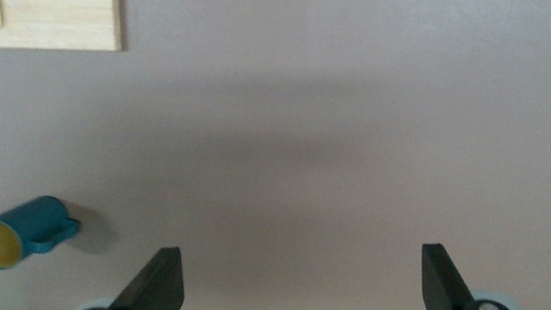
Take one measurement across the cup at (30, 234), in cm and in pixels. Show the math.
Physical span ≈ 8.2 cm
Opposite edges: (18, 206), (39, 253)
Span in pixels = √((39 - 18)² + (253 - 206)²) = 51 px
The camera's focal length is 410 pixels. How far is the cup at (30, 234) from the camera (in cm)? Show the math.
Depth = focal length · physical span / span in pixels = 410 · 8.2 / 51 = 65.9 cm
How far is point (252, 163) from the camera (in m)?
0.63
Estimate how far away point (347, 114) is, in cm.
59.9
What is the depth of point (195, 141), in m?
0.64
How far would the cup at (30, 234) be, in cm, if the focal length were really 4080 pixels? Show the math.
Depth = focal length · physical span / span in pixels = 4080 · 8.2 / 51 = 656.0 cm
